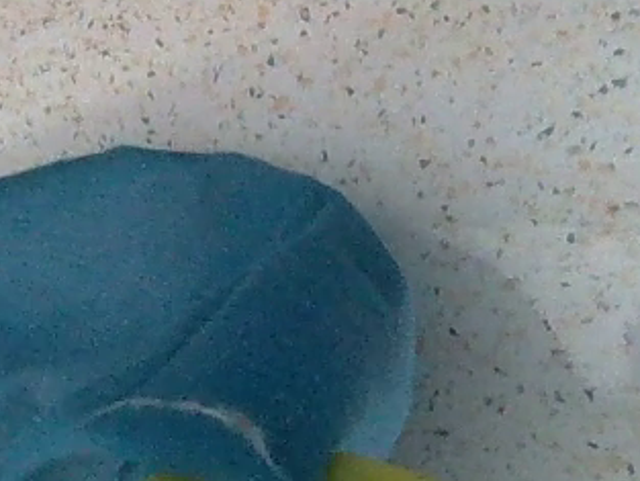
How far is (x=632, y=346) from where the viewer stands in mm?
192

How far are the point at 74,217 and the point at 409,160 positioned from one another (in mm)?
99

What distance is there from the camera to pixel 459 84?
0.216 meters

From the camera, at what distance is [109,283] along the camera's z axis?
0.223 metres

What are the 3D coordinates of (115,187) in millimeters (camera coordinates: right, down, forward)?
(-60, -16, 232)

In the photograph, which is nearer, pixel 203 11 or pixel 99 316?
pixel 99 316

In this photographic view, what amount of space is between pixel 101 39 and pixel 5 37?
0.151 ft

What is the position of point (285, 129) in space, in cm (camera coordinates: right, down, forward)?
(-1.0, -3.3, 23.5)

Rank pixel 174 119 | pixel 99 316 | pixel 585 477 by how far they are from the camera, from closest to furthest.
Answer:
pixel 585 477, pixel 99 316, pixel 174 119

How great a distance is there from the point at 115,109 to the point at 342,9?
3.29 inches

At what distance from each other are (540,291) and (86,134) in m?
0.155

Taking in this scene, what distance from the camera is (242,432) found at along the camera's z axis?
0.083 metres

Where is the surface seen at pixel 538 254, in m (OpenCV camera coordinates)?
(0.054, 0.003, 0.203)

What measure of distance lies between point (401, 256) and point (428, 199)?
0.017 metres

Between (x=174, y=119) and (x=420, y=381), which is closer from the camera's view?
(x=420, y=381)

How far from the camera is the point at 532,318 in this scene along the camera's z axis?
20.2cm

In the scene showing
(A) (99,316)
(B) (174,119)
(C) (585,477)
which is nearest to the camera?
(C) (585,477)

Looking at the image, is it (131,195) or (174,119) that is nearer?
(131,195)

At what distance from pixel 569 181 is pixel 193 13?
0.129m

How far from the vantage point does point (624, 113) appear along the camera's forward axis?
199mm

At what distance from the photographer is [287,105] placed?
0.236 meters

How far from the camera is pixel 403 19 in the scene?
0.224 m

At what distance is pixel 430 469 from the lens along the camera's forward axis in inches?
8.17
